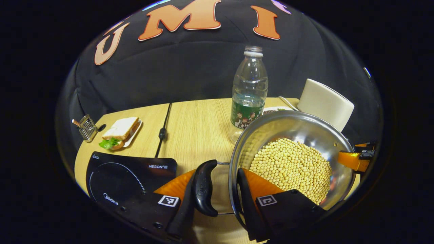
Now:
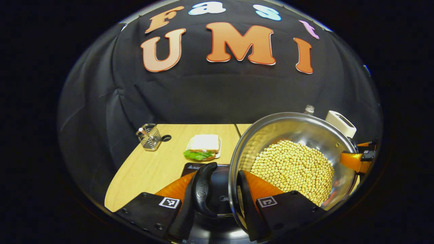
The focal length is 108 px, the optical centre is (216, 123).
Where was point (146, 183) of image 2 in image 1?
out of view
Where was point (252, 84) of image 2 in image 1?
[186, 52]
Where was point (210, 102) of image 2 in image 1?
[143, 83]
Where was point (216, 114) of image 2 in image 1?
[151, 96]
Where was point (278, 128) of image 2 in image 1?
moved
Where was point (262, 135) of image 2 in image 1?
moved
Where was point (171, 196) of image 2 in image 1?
on the gripper
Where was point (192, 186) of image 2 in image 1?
on the gripper
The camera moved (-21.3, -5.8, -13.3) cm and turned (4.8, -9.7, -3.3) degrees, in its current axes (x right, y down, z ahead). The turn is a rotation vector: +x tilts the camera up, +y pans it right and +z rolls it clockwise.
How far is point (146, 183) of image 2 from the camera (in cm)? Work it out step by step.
Match in image 1: out of view, so can't triangulate
Estimated depth ≈ 25.4 cm
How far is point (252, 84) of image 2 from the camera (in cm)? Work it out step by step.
Match in image 1: (186, 52)
Lens distortion: too large to triangulate
Estimated depth ≈ 47.7 cm
